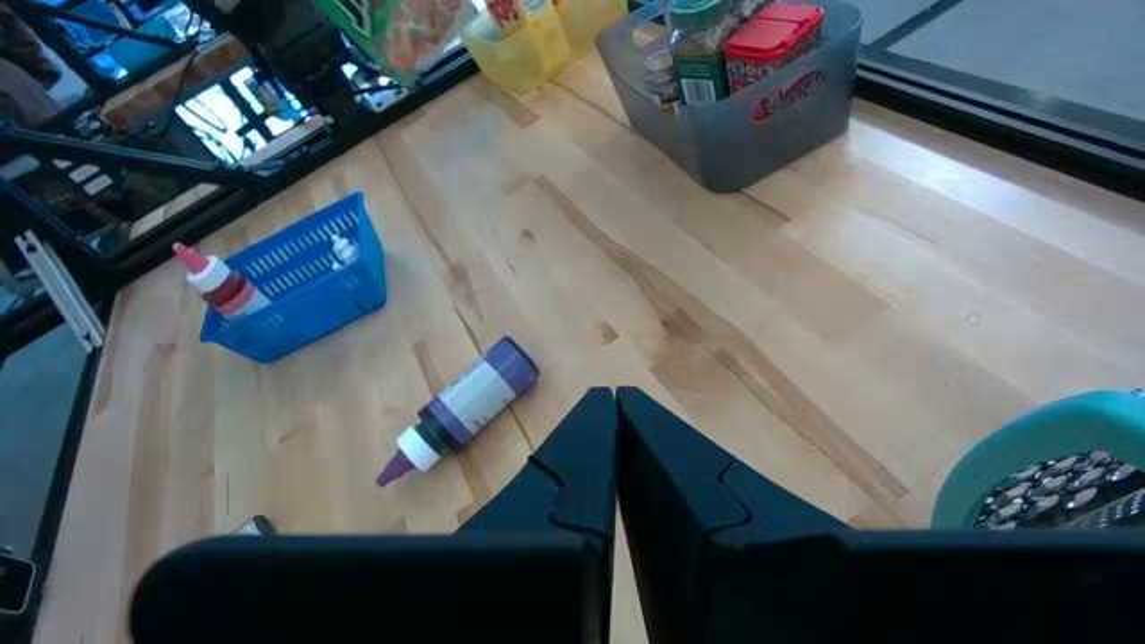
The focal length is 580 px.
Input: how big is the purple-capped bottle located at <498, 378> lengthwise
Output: About 120 mm, I think.
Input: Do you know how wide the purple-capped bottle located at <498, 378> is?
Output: 34 mm
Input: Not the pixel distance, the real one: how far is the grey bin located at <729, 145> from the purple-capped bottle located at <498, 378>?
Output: roughly 226 mm
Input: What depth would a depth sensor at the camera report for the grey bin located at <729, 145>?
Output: Estimated at 403 mm.
